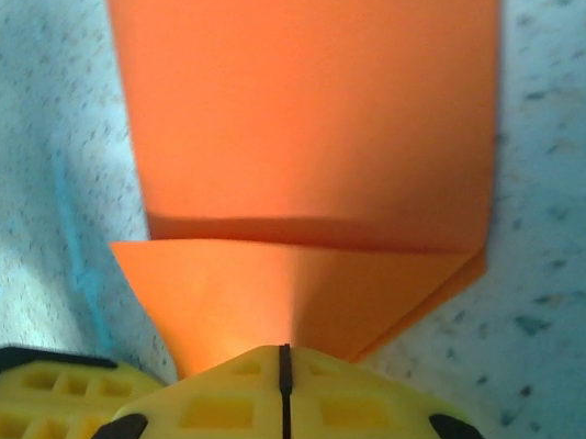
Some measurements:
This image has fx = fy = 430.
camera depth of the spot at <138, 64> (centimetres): 11.3
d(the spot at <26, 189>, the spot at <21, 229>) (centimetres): 3.1
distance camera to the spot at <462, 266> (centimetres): 7.1
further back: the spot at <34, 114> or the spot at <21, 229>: spot at <21, 229>
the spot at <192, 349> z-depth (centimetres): 12.8
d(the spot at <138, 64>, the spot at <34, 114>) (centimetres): 7.9
